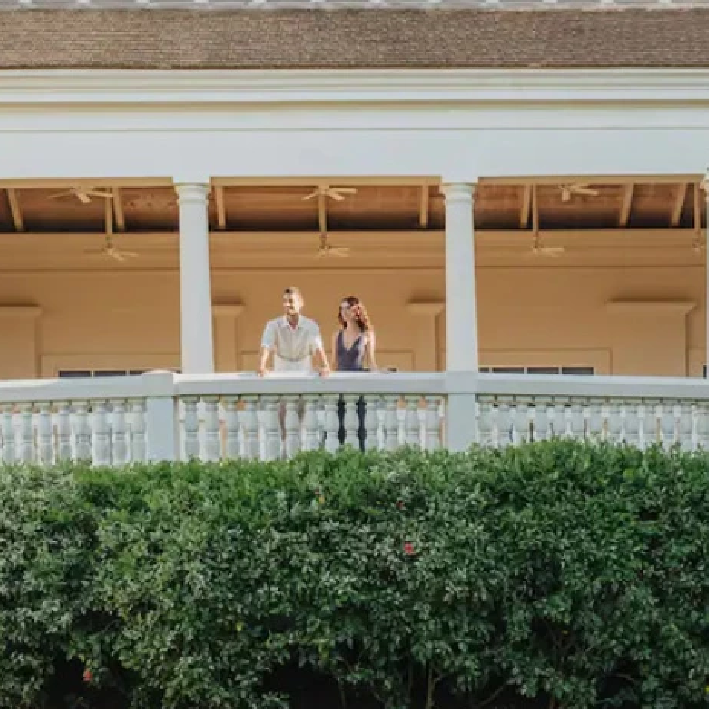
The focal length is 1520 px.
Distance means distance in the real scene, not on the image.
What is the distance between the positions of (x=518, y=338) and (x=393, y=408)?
1603 centimetres

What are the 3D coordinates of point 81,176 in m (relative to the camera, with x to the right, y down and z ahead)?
(-4.05, -2.64, 22.58)

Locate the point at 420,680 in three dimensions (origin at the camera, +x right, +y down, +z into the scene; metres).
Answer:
(0.54, 2.66, 12.30)

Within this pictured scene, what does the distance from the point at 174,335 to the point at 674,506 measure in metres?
17.6

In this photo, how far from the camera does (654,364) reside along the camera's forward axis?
28455 millimetres

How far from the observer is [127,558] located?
1133 cm

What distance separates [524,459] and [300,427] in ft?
6.40

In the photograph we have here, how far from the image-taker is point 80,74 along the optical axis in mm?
22222

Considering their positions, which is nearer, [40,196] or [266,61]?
[266,61]

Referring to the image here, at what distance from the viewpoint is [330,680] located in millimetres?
12582

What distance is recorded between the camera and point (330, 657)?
11.3m

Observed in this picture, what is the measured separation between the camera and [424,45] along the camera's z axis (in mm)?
23546

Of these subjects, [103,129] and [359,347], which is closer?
[359,347]

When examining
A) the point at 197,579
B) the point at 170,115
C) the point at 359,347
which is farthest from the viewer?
the point at 170,115

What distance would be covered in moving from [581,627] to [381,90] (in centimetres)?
1262

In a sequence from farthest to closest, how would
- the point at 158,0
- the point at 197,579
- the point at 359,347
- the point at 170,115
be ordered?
the point at 158,0
the point at 170,115
the point at 359,347
the point at 197,579

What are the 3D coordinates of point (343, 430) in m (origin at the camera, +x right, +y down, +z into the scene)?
(-0.10, 0.64, 12.81)

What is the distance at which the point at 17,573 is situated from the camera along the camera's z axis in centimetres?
1156

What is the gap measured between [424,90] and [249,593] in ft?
41.7

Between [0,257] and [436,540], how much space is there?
18.3 metres

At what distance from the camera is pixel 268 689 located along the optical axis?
12.3 meters

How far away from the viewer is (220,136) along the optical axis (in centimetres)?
2259

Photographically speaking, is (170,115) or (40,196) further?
(40,196)
